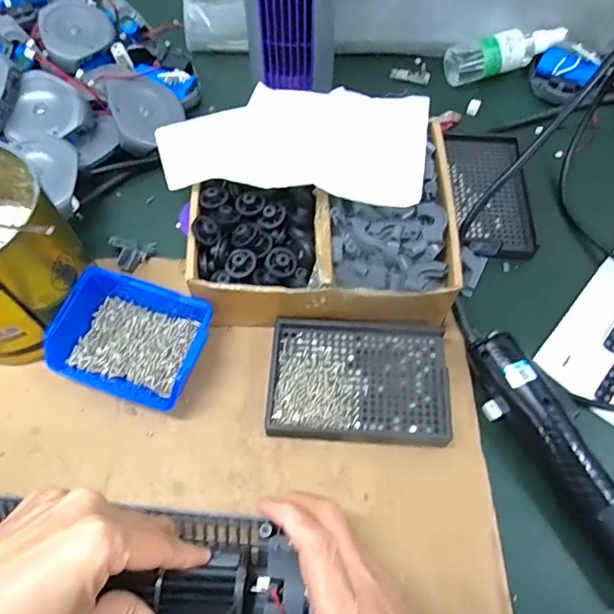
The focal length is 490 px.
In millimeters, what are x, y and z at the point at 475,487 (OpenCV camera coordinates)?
(122, 131, 356)

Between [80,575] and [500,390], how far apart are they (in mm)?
292

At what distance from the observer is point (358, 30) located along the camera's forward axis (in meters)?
0.54

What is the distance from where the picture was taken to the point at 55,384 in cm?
38.5

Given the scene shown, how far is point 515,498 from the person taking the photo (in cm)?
36.8

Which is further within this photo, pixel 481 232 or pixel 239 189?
pixel 481 232

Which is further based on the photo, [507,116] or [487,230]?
[507,116]

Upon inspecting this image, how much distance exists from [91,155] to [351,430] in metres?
0.35

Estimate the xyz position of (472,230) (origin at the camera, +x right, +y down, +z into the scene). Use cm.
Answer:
(15.2, -7.0, 45.1)

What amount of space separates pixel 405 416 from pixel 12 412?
11.78 inches

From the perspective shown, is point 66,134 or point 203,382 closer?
point 203,382

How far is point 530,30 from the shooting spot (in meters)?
0.54

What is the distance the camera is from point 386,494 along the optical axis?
36.2 centimetres

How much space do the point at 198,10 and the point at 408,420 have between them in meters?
0.48

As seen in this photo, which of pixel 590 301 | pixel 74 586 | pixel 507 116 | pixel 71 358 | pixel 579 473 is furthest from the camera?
pixel 507 116

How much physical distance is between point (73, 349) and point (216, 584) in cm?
20.5

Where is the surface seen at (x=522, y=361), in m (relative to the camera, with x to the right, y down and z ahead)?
(0.160, 0.040, 0.364)

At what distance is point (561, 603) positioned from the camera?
33.5cm

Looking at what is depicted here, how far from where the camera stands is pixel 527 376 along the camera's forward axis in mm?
358

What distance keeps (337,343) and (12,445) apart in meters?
0.26

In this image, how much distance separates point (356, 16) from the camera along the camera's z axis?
53.0 cm

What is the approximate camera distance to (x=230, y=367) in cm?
39.6

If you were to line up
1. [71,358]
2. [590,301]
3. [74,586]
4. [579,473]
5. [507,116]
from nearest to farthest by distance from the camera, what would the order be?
[74,586] < [579,473] < [71,358] < [590,301] < [507,116]
